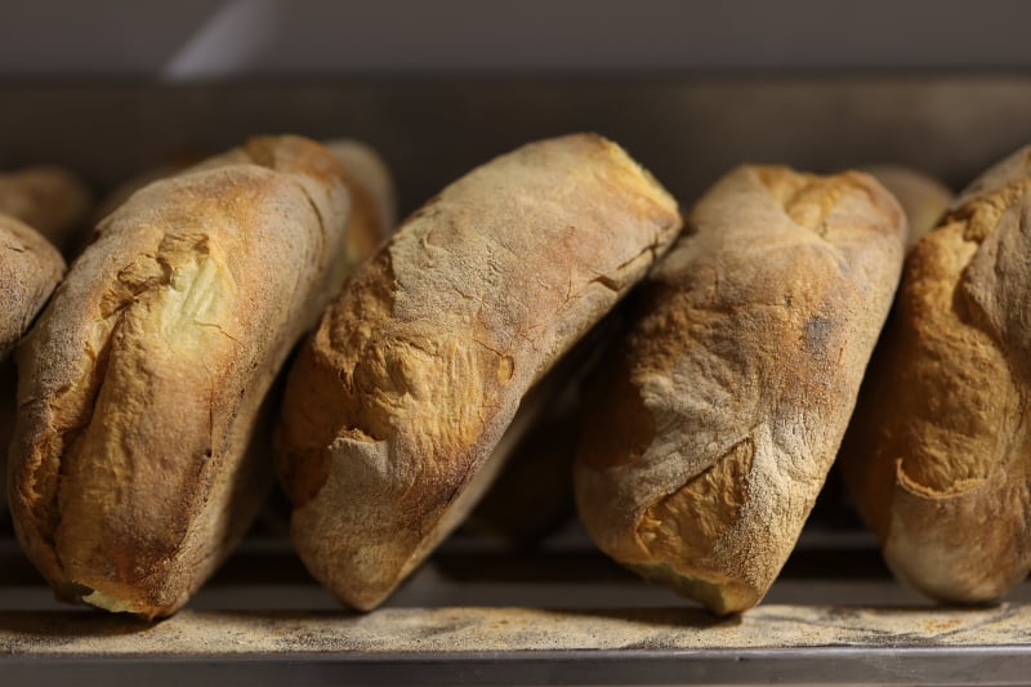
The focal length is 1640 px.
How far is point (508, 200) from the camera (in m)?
0.86
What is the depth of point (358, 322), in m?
0.85
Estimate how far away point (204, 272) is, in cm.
81.3
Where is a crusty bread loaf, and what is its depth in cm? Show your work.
Pixel: (172, 373)
Endpoints: (67, 593), (284, 137)
Span in the image = sqrt((284 - 67)^2 + (593 - 137)^2) = 505 px
Real span: about 25.0 cm
Distance from the camera = focal length * real span / span in the image = 1640 * 25.0 / 505 = 81.2 cm
